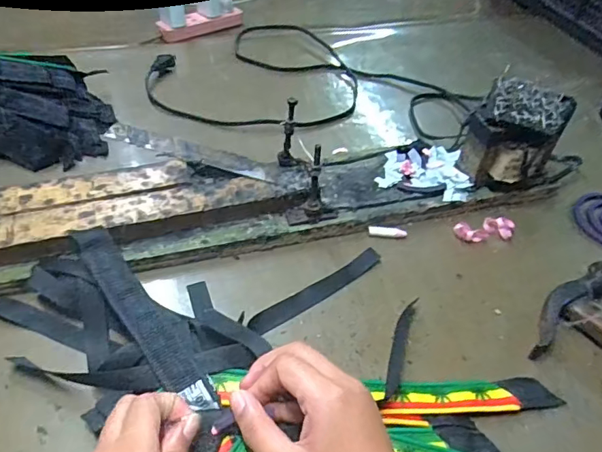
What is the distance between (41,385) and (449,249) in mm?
374

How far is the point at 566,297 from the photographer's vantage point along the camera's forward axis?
1.380 ft

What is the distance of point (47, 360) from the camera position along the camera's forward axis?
14.55 inches

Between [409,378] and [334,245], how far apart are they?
5.90 inches

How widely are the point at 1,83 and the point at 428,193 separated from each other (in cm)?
47.1

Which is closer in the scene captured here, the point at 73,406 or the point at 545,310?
the point at 73,406

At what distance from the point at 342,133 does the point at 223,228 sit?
234mm

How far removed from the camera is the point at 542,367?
0.397 m

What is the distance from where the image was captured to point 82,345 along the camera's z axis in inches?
14.97

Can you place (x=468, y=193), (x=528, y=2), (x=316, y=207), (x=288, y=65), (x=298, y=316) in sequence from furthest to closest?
(x=528, y=2) → (x=288, y=65) → (x=468, y=193) → (x=316, y=207) → (x=298, y=316)

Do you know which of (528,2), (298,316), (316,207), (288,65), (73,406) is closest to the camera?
(73,406)

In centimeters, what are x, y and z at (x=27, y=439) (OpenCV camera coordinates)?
(-18.5, 14.5, 33.2)

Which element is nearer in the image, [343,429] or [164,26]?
[343,429]

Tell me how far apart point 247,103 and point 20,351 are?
1.303ft

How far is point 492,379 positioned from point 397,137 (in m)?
0.322

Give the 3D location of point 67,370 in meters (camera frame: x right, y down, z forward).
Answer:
(-0.174, 0.107, 0.364)

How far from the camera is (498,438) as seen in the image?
353mm

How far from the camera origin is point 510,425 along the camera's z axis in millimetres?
360

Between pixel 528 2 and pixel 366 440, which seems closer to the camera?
pixel 366 440

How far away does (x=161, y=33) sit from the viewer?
0.817 m

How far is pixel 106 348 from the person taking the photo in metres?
0.380

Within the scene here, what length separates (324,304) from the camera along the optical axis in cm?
42.8

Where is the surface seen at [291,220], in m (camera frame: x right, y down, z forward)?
(-0.009, -0.005, 0.473)
